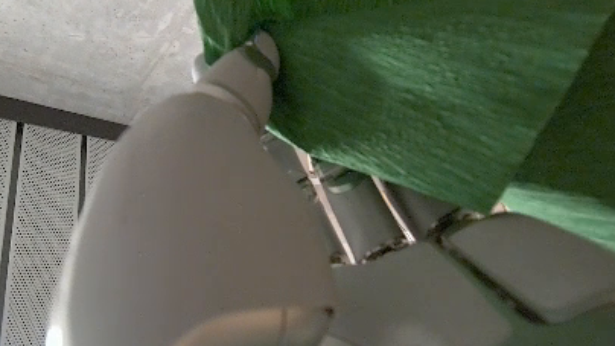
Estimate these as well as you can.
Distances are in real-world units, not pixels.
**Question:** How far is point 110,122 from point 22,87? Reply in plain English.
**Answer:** It's about 31.3 cm.

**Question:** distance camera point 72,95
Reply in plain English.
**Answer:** Depth: 111.5 cm.

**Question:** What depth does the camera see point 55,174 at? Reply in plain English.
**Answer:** It's 109.5 cm away.

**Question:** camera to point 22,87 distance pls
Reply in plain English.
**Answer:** Close to 102.7 cm.

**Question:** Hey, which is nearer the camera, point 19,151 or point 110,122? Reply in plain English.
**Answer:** The closer one is point 19,151.

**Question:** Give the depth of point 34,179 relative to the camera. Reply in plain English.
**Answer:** Depth: 104.3 cm.

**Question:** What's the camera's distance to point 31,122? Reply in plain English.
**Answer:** The camera is 108.4 cm from point 31,122.

